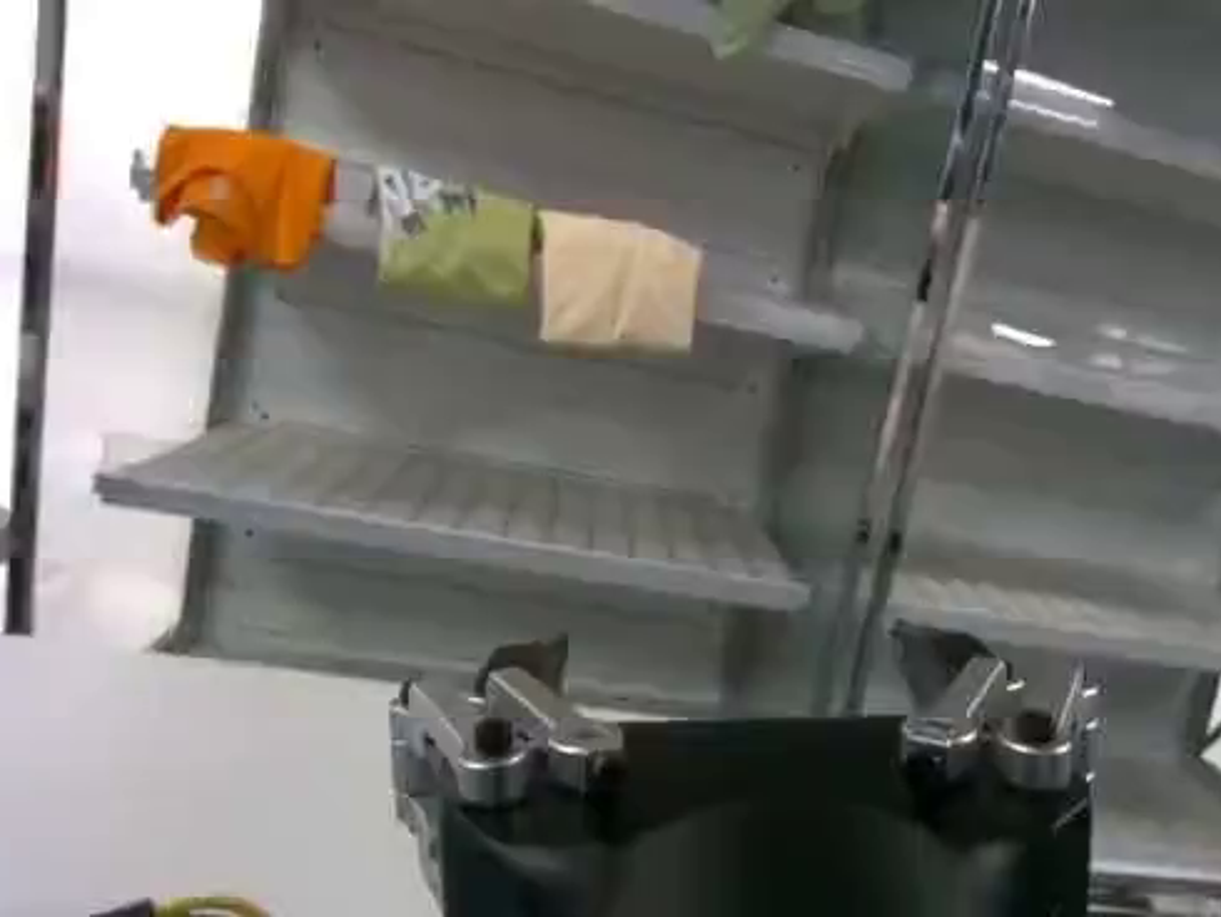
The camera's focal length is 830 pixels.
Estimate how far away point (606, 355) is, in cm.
138.9
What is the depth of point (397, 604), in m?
1.394
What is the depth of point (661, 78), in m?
1.250
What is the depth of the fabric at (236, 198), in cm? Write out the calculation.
Physical size ~ 18.2 cm
Endpoints: (156, 190), (322, 207)
Size in pixels = sqrt((322 - 156)**2 + (207 - 190)**2) = 167 px
Depth = focal length * physical size / size in pixels = 830 * 18.2 / 167 = 90.5 cm
